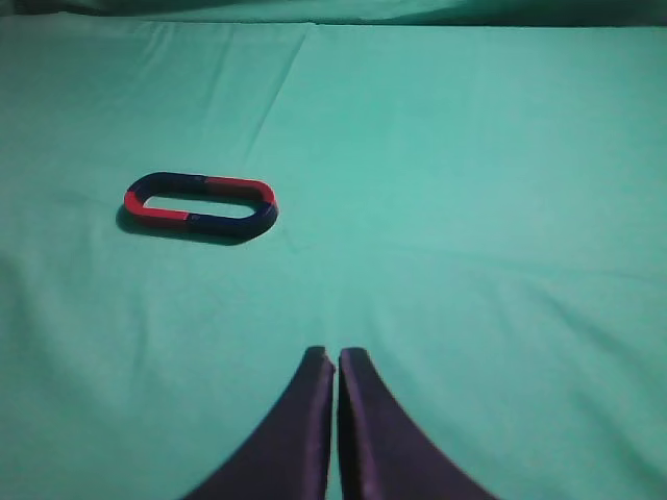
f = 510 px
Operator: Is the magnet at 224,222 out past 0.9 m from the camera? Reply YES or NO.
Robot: NO
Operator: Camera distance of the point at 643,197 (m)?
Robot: It's about 0.484 m away.
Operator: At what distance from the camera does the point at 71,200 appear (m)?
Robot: The point at 71,200 sits about 0.554 m away.
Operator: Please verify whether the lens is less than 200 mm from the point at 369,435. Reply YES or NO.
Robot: YES
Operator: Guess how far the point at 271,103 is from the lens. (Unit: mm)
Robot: Estimated at 647 mm.
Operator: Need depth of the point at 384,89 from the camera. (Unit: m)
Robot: About 0.639 m.
